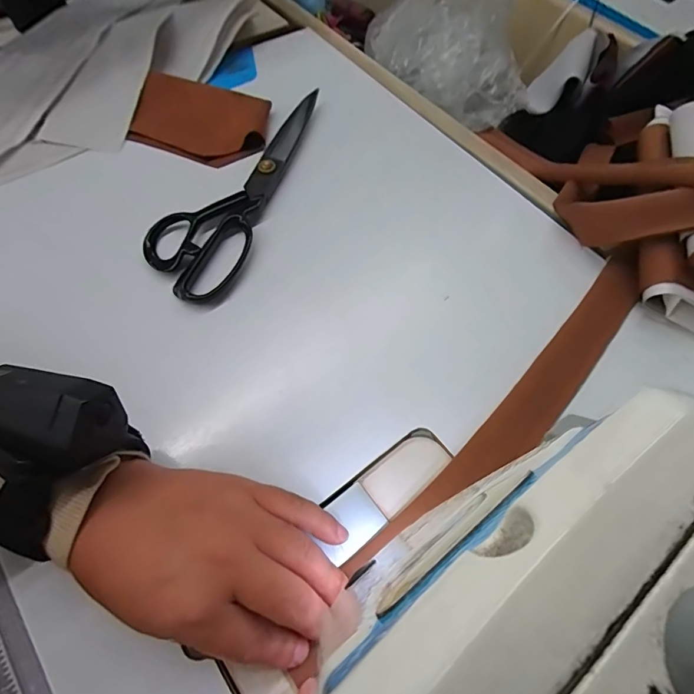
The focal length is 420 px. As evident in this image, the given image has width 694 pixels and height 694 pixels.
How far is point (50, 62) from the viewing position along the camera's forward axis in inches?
16.16

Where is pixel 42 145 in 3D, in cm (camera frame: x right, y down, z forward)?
(-28.4, -18.8, 39.2)

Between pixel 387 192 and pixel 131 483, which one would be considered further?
pixel 387 192

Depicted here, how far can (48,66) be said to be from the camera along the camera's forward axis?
408mm

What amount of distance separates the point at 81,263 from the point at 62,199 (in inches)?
3.53

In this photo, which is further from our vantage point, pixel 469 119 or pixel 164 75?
pixel 469 119

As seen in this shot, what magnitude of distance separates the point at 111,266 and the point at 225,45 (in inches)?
11.12

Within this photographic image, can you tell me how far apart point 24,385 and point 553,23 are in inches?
31.31

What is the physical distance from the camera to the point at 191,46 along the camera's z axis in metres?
0.451

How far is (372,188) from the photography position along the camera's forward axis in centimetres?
44.6

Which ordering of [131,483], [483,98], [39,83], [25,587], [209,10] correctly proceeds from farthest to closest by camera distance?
1. [483,98]
2. [209,10]
3. [39,83]
4. [25,587]
5. [131,483]

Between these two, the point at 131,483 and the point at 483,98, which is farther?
the point at 483,98

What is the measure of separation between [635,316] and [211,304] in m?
0.346

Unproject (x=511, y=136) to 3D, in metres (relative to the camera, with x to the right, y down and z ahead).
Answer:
(0.204, -0.261, 0.522)

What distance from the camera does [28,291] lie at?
0.456m

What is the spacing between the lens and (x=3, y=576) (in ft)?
0.782

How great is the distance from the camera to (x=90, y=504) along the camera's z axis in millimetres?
200

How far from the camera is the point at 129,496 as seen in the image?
210 millimetres

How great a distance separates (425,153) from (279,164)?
0.572 ft

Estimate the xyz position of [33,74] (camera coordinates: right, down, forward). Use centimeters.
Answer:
(-29.6, -25.7, 39.6)

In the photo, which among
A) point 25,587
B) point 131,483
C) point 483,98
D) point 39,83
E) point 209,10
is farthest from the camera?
point 483,98

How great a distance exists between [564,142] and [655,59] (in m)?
0.138

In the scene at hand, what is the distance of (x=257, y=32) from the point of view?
0.500 meters
